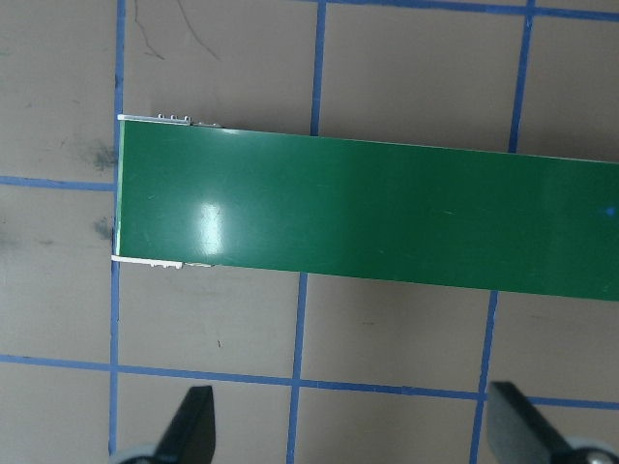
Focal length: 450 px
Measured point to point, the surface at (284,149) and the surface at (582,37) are 37.7 centimetres apart.
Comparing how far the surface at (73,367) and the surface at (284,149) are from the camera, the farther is the surface at (73,367).
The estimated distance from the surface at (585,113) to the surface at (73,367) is 71.7 centimetres.
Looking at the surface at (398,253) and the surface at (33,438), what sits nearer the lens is the surface at (398,253).
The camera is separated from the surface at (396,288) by 56.1 centimetres.
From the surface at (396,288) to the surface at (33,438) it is 52.4 centimetres.
